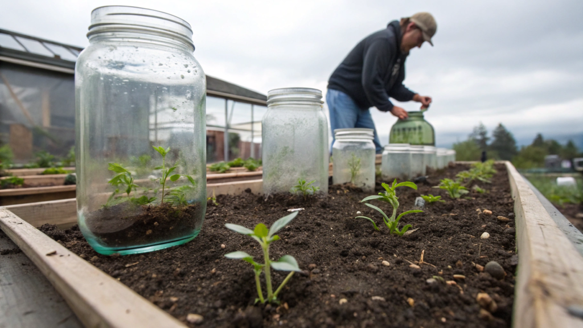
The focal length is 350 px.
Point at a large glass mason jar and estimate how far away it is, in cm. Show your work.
Pixel: (140, 132)
Edges: (136, 7), (142, 251)
Size in the image = √((142 − 136)² + (251 − 7)²) = 244 px
Physical size ≈ 24.5 cm
Depth = focal length × physical size / size in the image = 350 × 24.5 / 244 = 35.1 cm
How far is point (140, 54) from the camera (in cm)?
34.6
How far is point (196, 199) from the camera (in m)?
0.38
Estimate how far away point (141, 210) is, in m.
0.35
